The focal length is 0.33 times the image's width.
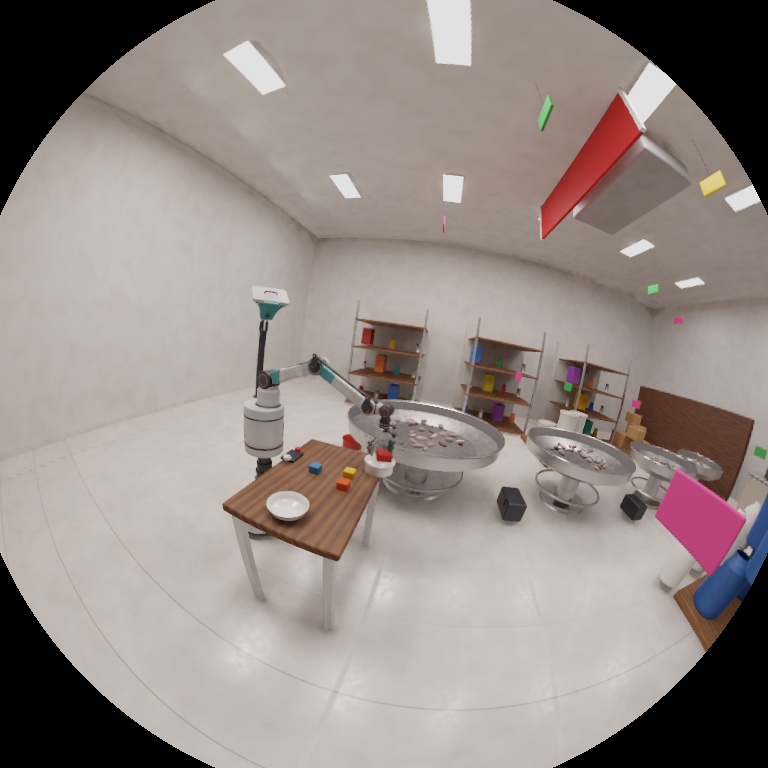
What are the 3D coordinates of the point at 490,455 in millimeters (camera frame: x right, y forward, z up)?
(913, 1979, -613)

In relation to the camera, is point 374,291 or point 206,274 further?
point 374,291

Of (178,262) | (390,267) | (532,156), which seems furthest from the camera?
(390,267)

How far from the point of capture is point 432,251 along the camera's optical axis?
661.2 cm

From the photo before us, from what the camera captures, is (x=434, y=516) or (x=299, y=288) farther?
(x=299, y=288)

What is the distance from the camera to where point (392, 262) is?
6.904m

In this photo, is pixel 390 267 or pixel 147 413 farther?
pixel 390 267

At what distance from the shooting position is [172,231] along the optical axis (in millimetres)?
2559

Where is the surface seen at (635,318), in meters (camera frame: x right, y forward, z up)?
(8.535, 5.322, 2.223)

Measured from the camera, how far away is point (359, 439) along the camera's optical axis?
221.0 centimetres

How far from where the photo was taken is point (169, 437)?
2.511m

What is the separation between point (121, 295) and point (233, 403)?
2.965 meters

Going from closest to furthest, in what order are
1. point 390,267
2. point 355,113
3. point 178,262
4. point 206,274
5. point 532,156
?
point 355,113
point 532,156
point 178,262
point 206,274
point 390,267

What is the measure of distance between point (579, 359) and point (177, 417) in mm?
9303

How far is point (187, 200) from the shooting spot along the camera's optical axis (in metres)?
2.551

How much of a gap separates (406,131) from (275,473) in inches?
168.94

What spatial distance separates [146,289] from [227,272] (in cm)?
191.6

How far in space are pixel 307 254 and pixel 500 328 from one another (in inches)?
238.59

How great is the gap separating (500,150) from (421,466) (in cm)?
426.5

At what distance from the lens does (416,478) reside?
105.14 inches

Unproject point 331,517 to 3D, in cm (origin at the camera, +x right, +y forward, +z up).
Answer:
(-22.1, 94.9, -56.3)

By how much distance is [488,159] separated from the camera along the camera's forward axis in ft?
8.348

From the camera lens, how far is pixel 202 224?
3.098 metres
